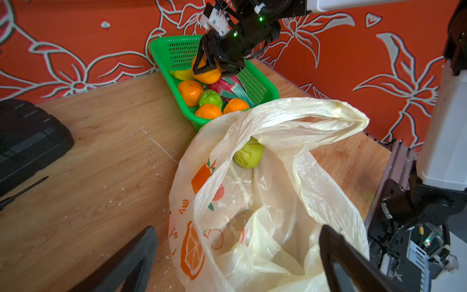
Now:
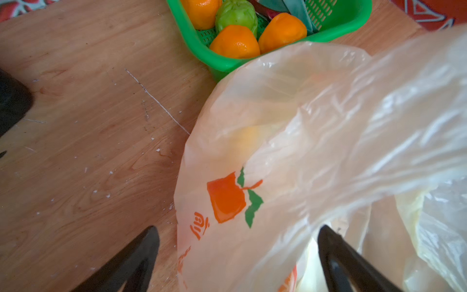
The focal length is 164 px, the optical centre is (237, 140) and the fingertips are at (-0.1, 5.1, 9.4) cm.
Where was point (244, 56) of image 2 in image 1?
[213, 118]
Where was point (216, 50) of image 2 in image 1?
[197, 114]
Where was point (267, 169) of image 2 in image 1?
[218, 154]
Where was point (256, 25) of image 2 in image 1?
[220, 104]
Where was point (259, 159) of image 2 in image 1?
[215, 151]
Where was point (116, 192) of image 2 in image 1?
[125, 202]
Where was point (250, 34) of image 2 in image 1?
[217, 108]
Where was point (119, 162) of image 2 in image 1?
[129, 182]
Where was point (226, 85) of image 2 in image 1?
[202, 129]
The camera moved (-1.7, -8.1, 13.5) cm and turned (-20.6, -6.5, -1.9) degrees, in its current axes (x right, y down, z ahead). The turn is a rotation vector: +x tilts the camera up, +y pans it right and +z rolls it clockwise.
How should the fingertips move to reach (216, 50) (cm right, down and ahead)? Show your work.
Match in image 1: (197, 114)
Lens distortion: small
With the camera's turn undone = (197, 114) rotated by (20.6, 6.5, 1.9) degrees = (214, 47)
Parallax in y = 47 - 50 = -3 px, too small to triangulate
Depth by eye ≈ 21.8 cm
Right of the camera ≈ -2.8 cm
Down from the camera ≈ -11.3 cm
Offset = (right, down, depth) - fingertips = (-2.8, -11.3, 21.8) - (-0.1, 5.1, 9.4) = (-2.7, -16.4, 12.4) cm
Between the fingers? no
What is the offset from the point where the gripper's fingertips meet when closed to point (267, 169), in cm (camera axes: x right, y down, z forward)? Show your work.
Match in image 1: (218, 154)
Lens distortion: small
With the camera's turn undone = (218, 154) rotated by (20.6, 6.5, 1.9) degrees = (237, 94)
Parallax in y = 94 - 169 = -75 px
Pixels from centre = 94 - 140 = -46 px
Depth = (focal length × move down - pixels from centre × move ahead) / parallax = (164 × (-8.1) - (-46) × 13.5) / (-75) = (-1328.4 - (-621)) / (-75) = -707.4 / (-75) = 9.4 cm
Right of the camera ≈ 1.7 cm
Down from the camera ≈ 1.5 cm
Offset = (right, down, depth) - fingertips = (1.7, 1.5, 9.4) - (-0.1, 5.1, 9.4) = (1.8, -3.6, 0.0) cm
Between the fingers? no
